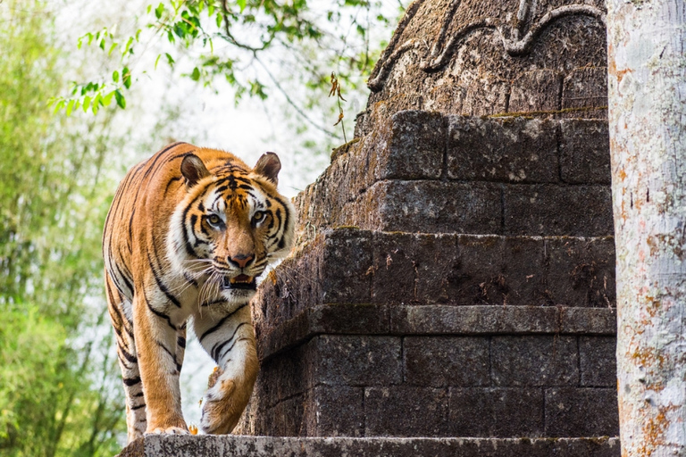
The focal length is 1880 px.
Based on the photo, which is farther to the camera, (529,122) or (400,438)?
(529,122)

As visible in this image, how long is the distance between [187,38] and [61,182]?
46.7 ft

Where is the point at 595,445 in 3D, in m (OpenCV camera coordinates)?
(1.11, 0.96, 8.25)

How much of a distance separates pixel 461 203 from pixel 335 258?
968 millimetres

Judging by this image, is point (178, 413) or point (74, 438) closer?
point (178, 413)

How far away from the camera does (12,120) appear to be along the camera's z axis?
32844mm

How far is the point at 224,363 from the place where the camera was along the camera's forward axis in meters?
10.5

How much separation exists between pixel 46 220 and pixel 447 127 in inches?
933

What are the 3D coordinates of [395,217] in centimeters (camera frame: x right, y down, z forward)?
(28, -6, 1003)

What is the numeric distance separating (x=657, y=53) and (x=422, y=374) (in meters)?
3.43

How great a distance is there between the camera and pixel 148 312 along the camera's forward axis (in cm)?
1026

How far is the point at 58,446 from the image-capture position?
33344 millimetres

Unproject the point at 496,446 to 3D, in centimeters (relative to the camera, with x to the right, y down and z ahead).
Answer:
(66, 93, 802)

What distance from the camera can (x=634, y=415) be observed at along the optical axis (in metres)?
6.12

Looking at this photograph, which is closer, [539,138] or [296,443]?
[296,443]

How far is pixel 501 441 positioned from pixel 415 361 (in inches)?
54.9

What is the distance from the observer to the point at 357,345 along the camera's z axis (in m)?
9.35

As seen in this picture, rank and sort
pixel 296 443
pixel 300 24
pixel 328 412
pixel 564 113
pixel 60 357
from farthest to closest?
1. pixel 60 357
2. pixel 300 24
3. pixel 564 113
4. pixel 328 412
5. pixel 296 443

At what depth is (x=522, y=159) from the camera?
10.4 metres

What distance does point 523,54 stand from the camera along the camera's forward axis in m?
11.7

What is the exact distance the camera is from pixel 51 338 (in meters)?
30.0

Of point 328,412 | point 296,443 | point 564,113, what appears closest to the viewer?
point 296,443

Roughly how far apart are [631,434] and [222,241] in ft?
13.0
